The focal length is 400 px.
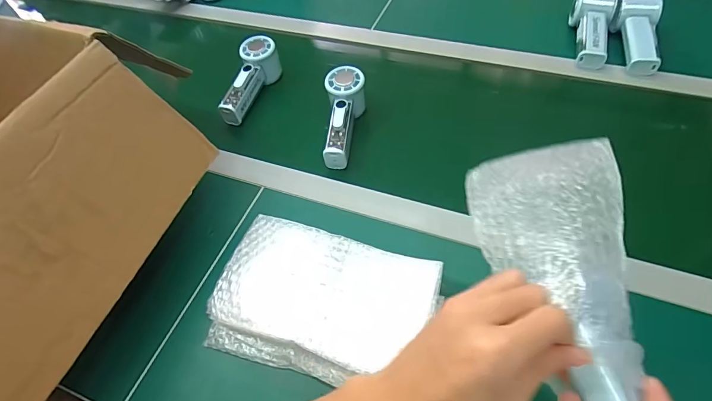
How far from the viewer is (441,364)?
222 millimetres

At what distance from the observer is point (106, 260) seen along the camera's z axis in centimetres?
38.6

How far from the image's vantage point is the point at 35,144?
34.5cm

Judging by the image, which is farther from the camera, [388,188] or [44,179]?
[388,188]

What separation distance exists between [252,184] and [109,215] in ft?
0.586

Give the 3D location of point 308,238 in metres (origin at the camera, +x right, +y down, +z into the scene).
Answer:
(-0.052, 0.041, 0.438)

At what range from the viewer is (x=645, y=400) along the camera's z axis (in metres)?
0.244

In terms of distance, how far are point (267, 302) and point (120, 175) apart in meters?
0.192

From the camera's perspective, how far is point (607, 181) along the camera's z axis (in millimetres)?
319

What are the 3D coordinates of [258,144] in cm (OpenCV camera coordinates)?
(-17.4, -9.9, 72.0)

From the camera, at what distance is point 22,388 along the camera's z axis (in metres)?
0.330

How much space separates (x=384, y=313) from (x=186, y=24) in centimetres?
83.7

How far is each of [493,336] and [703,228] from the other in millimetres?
825

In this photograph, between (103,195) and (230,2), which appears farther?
(230,2)

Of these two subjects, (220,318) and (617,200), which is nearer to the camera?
(617,200)

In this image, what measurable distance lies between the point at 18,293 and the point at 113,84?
20.6 cm

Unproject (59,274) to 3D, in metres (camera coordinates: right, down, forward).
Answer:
(-0.261, 0.065, 0.355)

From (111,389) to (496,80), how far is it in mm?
763

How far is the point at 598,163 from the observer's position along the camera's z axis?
1.080 feet

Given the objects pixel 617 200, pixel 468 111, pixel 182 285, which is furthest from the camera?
pixel 468 111

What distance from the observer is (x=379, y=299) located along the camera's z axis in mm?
402

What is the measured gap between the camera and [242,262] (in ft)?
1.421

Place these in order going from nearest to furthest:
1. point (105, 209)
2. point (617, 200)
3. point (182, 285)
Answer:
point (617, 200) → point (105, 209) → point (182, 285)
